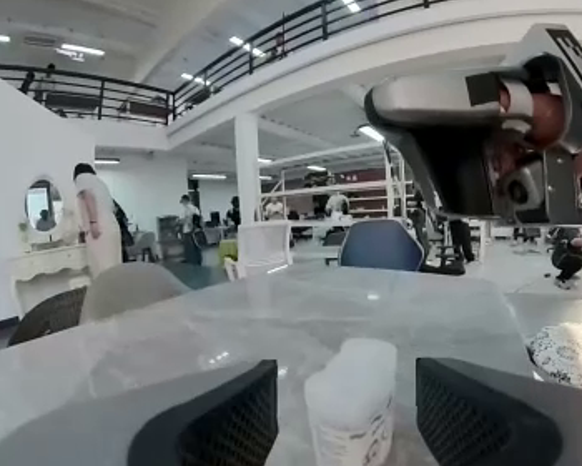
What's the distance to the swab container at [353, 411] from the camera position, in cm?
about 12 cm

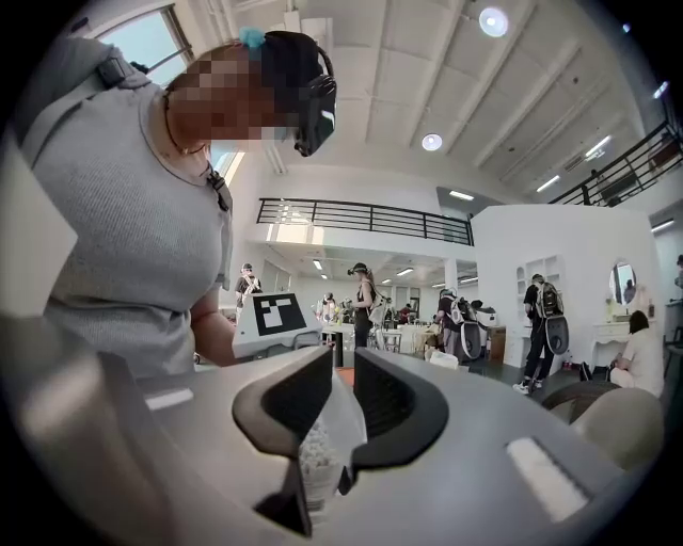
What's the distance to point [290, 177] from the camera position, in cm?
about 432 cm

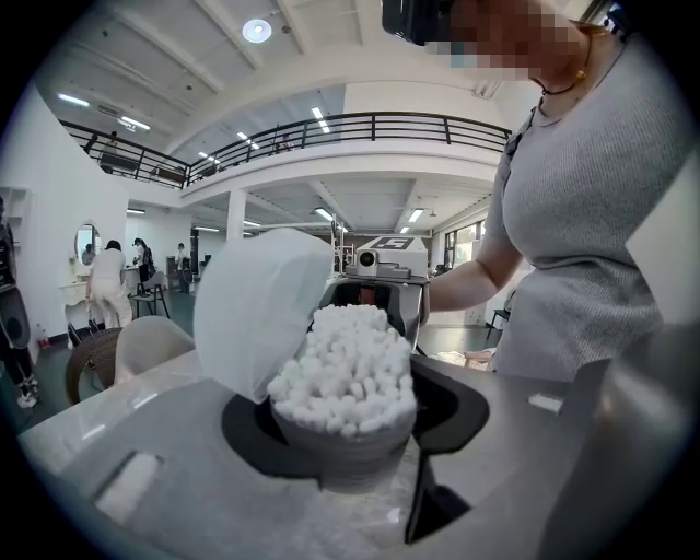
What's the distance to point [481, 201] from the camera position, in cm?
about 318 cm

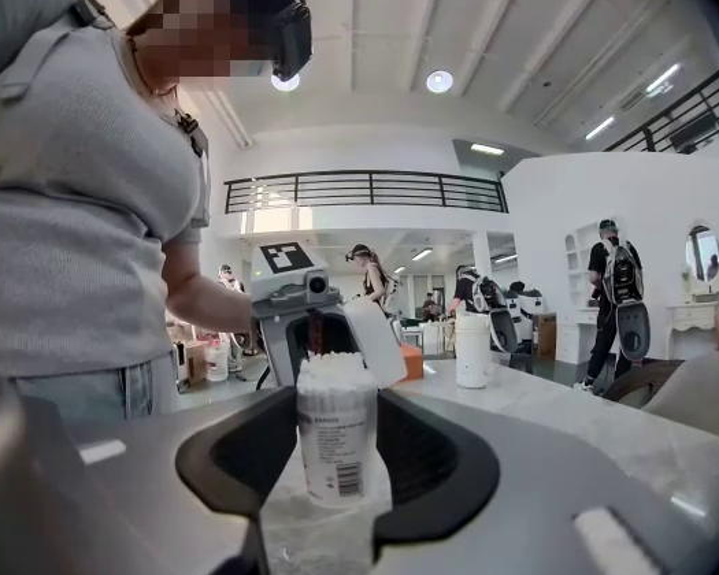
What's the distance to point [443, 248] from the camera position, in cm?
about 530 cm

